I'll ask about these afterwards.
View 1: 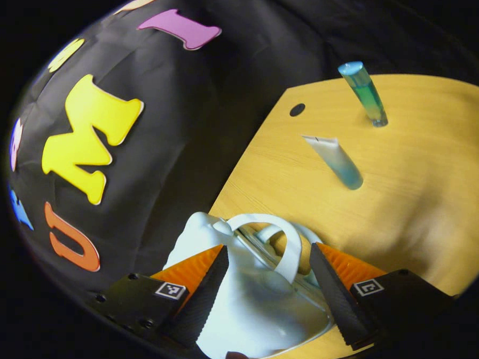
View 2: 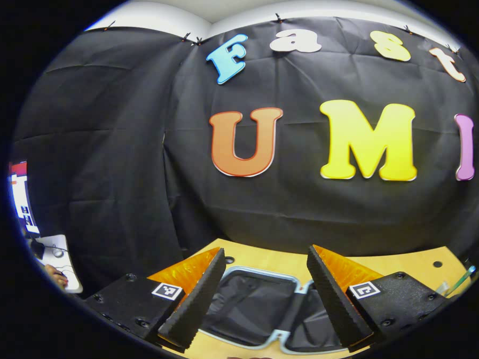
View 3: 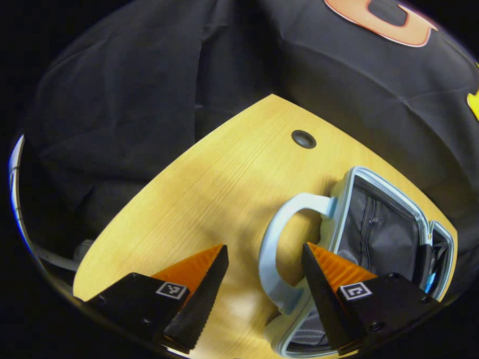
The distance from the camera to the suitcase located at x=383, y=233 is 0.165m.
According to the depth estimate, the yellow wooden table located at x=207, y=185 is 0.201m from the camera.
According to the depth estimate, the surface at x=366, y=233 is 0.170m from the camera.
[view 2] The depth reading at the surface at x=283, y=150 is 0.560m.
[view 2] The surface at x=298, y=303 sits 0.277m from the camera.
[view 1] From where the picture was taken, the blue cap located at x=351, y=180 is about 0.191m away.
